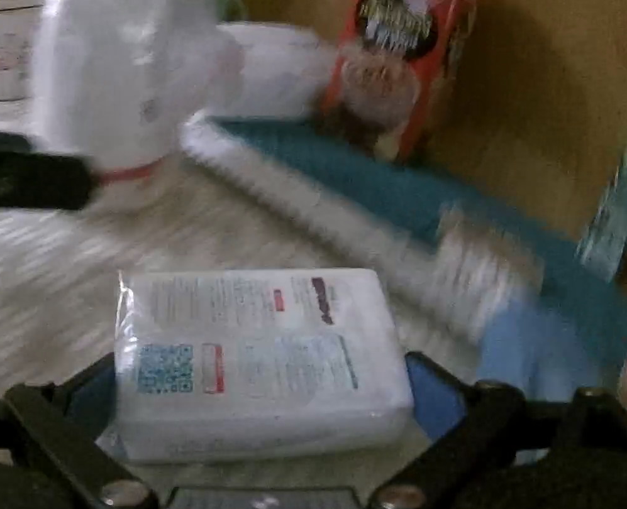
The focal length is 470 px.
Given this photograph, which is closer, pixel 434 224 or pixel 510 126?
pixel 434 224

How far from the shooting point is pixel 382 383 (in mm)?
121

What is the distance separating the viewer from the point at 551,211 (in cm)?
40.3

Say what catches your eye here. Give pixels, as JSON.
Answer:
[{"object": "tissue pack", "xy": [259, 366]}]

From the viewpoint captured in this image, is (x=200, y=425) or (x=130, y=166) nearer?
(x=200, y=425)

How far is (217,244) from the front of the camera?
0.24 metres

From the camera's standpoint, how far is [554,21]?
1.105 feet

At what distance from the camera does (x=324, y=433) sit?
0.377ft

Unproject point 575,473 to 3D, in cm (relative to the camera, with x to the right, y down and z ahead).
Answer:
(4.1, 3.3, 5.8)

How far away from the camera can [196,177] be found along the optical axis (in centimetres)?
28.4

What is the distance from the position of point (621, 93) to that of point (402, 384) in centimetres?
36.4

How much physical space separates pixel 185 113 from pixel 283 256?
0.349ft

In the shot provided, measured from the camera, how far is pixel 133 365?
0.11 m

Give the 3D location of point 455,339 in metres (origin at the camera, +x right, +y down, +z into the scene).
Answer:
(0.070, 0.041, 0.220)

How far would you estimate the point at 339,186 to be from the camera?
12.47 inches

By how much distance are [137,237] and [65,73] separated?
9.2 centimetres

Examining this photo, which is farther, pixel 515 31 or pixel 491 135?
pixel 491 135

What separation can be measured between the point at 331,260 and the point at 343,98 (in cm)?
18.2
